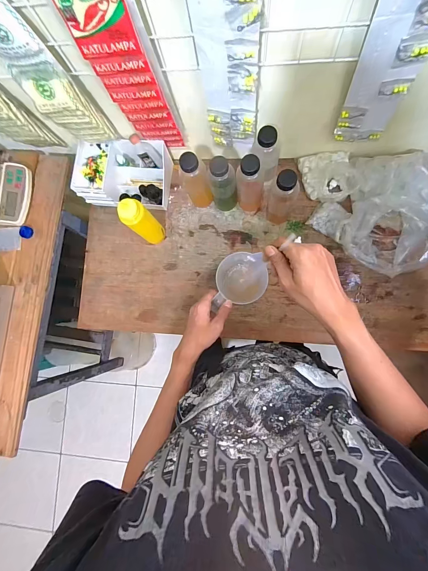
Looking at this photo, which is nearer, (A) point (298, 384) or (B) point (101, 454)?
(A) point (298, 384)

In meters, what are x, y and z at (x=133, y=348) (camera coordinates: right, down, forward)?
(-0.423, 0.340, 1.446)

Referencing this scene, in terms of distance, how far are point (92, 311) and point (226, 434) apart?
24.07 inches

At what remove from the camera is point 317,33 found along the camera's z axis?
43.2cm

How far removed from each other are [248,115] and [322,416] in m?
0.555

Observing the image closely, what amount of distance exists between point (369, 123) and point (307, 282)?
1.469 feet

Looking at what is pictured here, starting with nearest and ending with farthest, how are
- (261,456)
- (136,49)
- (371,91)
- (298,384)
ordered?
(261,456), (298,384), (136,49), (371,91)

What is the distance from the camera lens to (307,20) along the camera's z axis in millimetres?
414

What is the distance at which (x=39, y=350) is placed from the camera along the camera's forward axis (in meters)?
0.759

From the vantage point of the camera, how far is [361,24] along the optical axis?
41.8 cm

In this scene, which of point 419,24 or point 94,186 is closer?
point 419,24

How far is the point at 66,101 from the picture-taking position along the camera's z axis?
523 millimetres

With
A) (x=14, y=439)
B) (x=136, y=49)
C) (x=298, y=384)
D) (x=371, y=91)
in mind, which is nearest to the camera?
(x=298, y=384)

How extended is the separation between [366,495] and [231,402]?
0.507 feet

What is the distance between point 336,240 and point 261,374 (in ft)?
1.535

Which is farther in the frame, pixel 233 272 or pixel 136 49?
pixel 233 272

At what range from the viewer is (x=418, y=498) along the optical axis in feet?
0.676

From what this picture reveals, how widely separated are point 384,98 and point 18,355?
97.3 centimetres

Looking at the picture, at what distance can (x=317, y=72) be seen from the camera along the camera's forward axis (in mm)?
535

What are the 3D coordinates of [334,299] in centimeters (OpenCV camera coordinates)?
(16.2, 2.0, 36.4)

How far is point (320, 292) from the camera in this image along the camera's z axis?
36.0 centimetres

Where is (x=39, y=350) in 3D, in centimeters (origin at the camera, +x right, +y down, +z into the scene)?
(-48.0, 18.2, 75.5)

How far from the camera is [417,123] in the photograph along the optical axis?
60.9 centimetres
